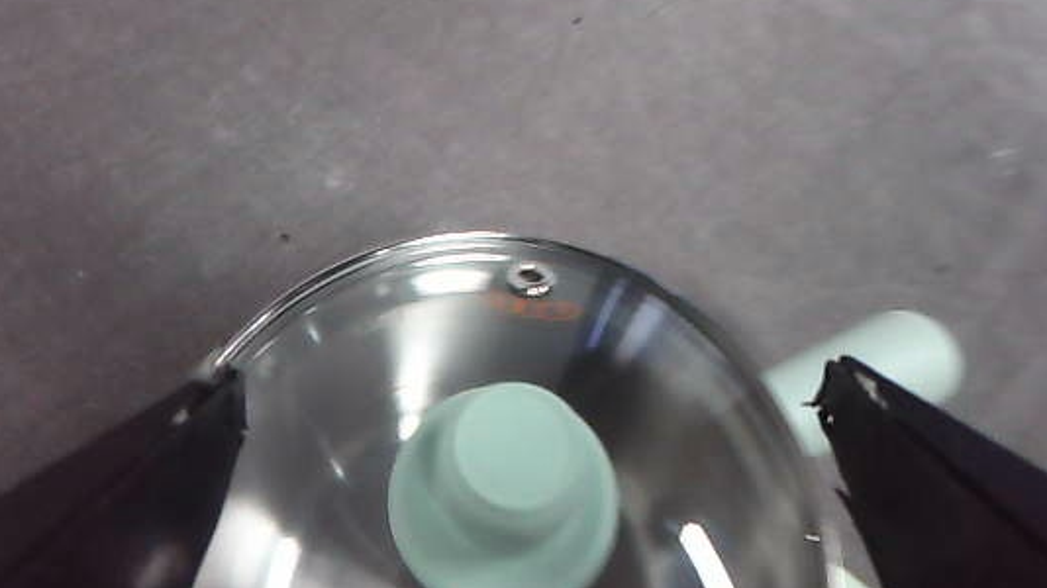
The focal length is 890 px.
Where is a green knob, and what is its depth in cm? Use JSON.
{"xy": [500, 498], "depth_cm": 17.2}
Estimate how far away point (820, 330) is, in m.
0.427
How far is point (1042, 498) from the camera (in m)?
0.083
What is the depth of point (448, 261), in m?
0.249
